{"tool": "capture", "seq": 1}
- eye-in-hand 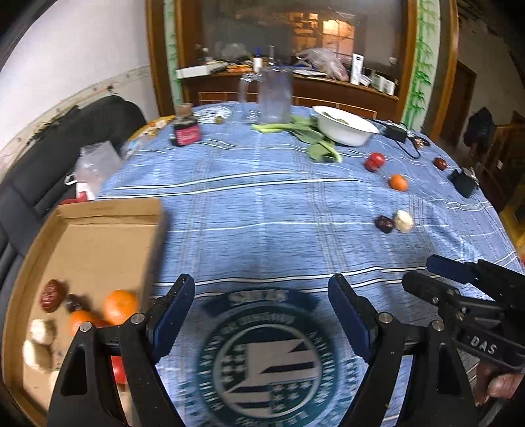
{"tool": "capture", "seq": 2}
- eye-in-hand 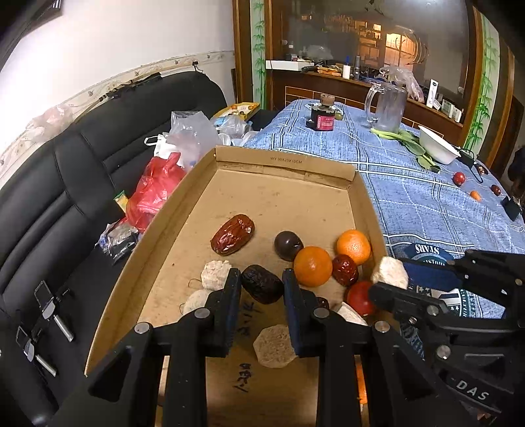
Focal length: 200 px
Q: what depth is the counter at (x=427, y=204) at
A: 25.3 cm
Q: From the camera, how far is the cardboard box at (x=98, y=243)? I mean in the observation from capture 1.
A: 19.6 cm
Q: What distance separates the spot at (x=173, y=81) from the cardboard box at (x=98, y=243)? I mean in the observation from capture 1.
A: 141.2 cm
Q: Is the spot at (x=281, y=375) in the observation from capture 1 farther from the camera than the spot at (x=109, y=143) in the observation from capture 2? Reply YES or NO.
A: NO
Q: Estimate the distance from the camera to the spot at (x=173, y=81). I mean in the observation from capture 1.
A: 108.0 cm
